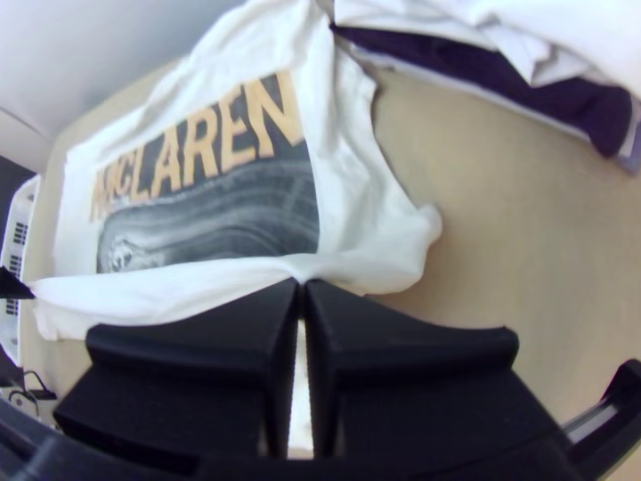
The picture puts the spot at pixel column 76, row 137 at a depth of 533 millimetres.
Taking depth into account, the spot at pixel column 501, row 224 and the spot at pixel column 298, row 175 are 188 millimetres apart.
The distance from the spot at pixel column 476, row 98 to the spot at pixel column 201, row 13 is 541 millimetres.
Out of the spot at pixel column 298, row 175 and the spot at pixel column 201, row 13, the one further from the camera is the spot at pixel column 201, row 13.
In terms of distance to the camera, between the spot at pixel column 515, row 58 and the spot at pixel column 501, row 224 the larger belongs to the spot at pixel column 501, row 224.
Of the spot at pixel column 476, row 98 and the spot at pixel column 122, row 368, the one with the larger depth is the spot at pixel column 476, row 98.
